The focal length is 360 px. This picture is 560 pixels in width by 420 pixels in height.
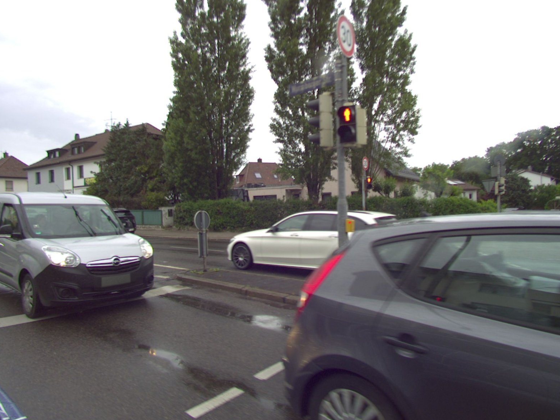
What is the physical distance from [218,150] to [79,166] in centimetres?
2546

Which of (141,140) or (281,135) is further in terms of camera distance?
(141,140)

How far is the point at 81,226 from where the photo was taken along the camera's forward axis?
691cm

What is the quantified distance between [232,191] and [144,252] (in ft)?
54.9

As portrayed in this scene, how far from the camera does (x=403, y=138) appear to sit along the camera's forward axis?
17.9 m

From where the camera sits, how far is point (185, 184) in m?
21.0

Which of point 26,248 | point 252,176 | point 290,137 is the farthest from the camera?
point 252,176

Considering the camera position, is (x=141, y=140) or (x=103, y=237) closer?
(x=103, y=237)

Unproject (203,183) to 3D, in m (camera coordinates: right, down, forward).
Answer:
(-4.55, -1.55, 21.30)

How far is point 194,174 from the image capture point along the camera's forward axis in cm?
2247

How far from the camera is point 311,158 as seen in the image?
1757 centimetres

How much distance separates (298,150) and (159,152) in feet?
36.2

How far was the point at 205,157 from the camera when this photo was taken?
20.7m

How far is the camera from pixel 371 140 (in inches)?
707

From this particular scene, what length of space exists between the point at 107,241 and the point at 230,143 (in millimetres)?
16229

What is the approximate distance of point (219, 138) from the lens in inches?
813

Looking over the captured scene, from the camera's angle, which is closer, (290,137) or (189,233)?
(290,137)

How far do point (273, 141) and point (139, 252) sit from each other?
14.6 m

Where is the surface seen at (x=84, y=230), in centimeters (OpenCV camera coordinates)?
(-370, 37, 674)

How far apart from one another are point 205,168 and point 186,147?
6.50 ft

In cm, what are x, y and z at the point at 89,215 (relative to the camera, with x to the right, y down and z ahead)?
(-379, 10, 706)

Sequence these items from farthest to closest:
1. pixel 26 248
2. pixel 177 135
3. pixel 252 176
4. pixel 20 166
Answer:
1. pixel 20 166
2. pixel 252 176
3. pixel 177 135
4. pixel 26 248

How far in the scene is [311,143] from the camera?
56.6ft
